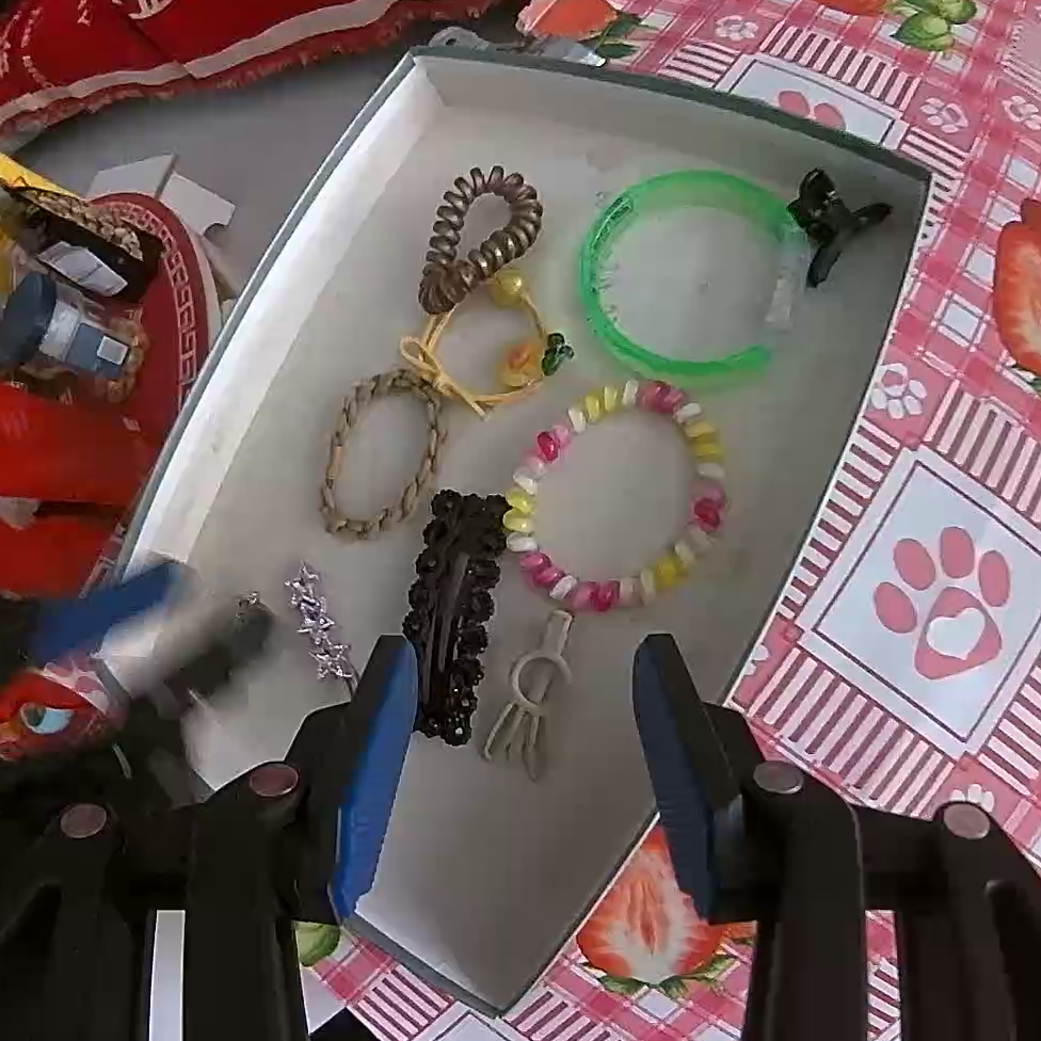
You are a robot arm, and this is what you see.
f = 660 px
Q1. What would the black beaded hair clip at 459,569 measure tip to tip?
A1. Measured end to end, the black beaded hair clip at 459,569 is approximately 7.9 cm.

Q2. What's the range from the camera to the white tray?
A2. The image puts the white tray at a depth of 19.0 cm.

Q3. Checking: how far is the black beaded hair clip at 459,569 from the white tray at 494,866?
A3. A string stretched from the black beaded hair clip at 459,569 to the white tray at 494,866 would measure 10.0 cm.

